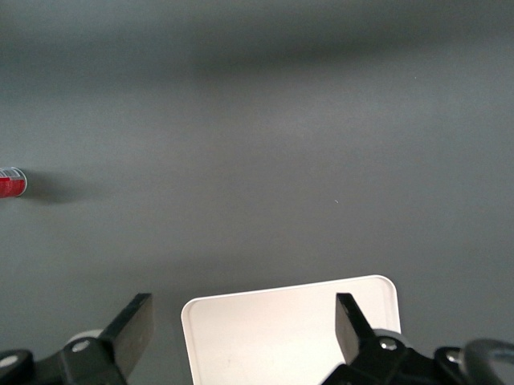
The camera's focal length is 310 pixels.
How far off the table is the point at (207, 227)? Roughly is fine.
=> Its height is 0 cm.
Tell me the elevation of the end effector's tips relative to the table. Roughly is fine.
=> I'd estimate 38 cm.
